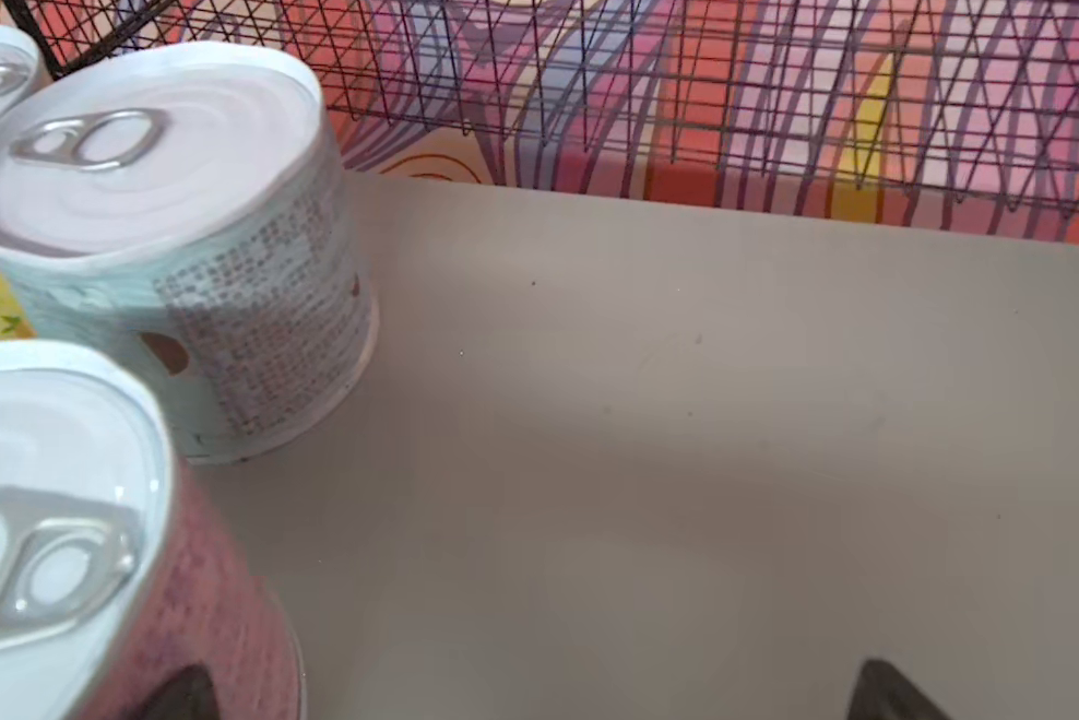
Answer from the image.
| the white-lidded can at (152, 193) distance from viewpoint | 147 mm |
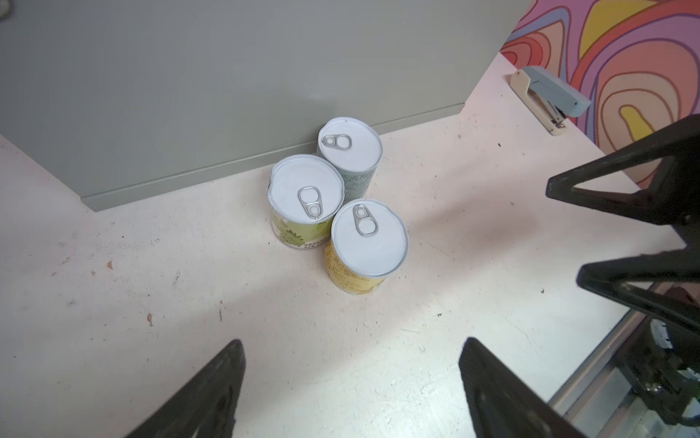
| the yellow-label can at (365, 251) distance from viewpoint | 222 mm |
